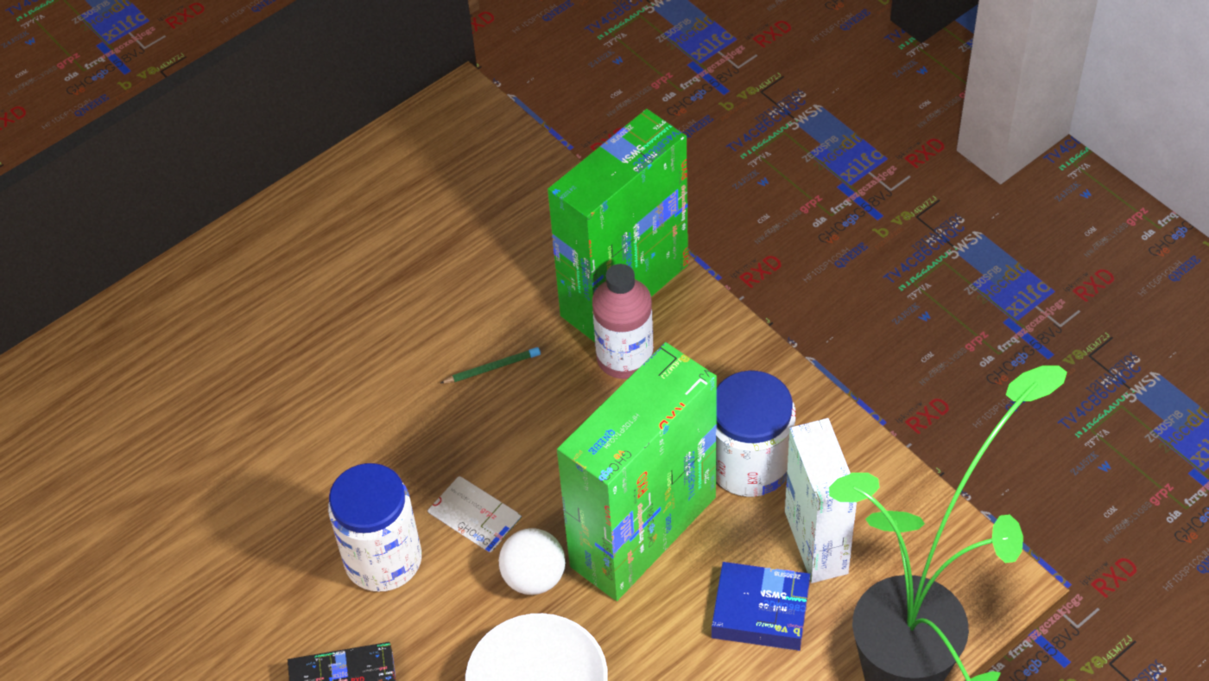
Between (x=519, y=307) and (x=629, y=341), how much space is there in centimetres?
17.4

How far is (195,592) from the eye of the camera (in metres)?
2.090

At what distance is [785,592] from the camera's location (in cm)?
203.1

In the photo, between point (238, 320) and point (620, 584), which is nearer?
point (620, 584)

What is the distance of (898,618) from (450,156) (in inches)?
32.65

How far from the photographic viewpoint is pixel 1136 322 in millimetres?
3248

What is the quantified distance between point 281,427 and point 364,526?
270 mm

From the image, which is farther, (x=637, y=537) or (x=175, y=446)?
(x=175, y=446)

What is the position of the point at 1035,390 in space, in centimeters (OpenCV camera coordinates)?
(37.6, 4.3, 177.4)

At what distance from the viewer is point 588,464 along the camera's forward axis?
1895 millimetres

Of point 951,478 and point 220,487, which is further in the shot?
point 951,478

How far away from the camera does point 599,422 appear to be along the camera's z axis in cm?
192.2

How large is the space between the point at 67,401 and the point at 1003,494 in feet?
4.809

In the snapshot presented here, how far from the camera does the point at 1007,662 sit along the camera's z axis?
291.0 centimetres

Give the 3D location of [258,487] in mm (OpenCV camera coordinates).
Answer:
(-367, 156, 2161)

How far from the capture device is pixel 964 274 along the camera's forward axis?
3319mm

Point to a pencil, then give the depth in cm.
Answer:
(493, 365), 223.1 cm

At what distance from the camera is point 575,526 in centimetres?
200.5
